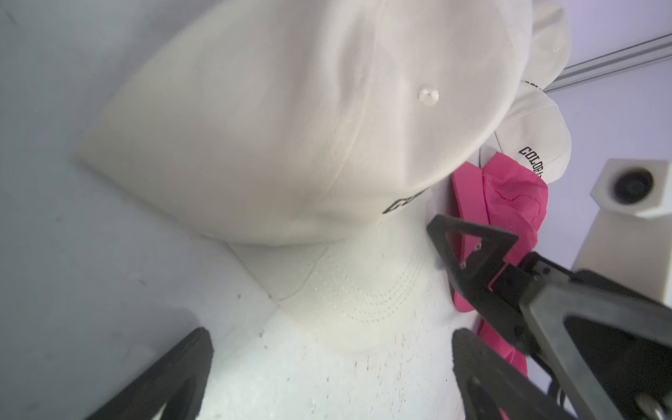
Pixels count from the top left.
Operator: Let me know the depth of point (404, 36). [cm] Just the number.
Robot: 8.7
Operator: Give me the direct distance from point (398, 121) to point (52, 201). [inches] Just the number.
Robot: 4.4
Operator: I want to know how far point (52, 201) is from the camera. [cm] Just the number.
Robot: 7.2
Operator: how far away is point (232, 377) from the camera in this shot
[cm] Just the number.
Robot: 10.7
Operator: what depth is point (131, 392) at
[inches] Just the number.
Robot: 2.5
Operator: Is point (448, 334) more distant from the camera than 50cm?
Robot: Nope.
